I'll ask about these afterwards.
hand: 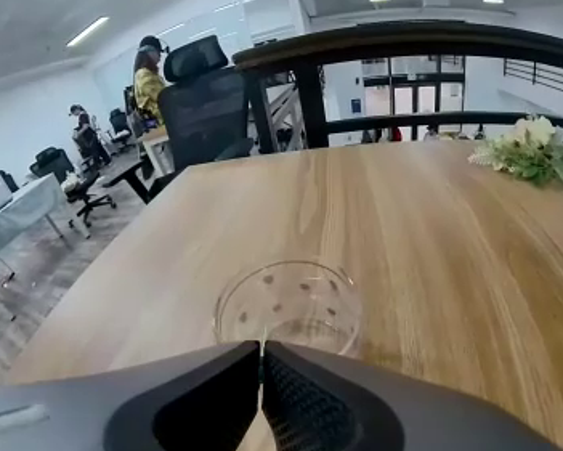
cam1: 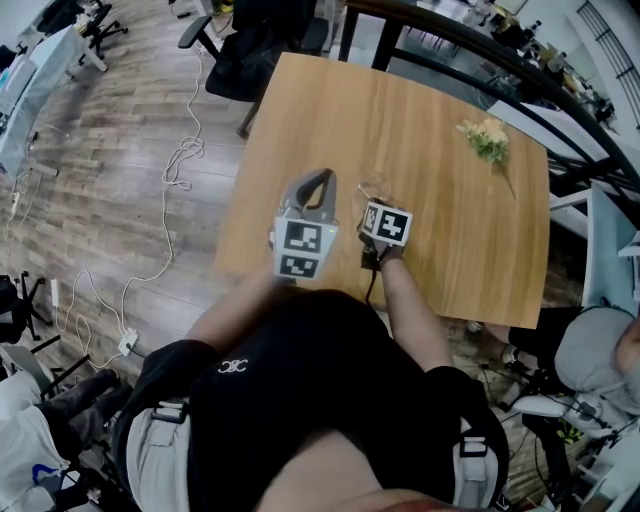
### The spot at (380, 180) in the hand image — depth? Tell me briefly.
Maybe 15.7 inches.

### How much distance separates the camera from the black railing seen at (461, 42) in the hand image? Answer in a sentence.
I'd estimate 16.8 inches.

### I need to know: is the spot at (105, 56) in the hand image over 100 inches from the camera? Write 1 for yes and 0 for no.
1

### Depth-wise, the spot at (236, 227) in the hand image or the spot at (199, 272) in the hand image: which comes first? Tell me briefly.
Looks like the spot at (199, 272) in the hand image.

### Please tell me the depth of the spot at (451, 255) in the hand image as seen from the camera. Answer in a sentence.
It's 9.6 inches away.

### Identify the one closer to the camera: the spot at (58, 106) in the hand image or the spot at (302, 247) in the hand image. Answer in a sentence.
The closer one is the spot at (302, 247) in the hand image.

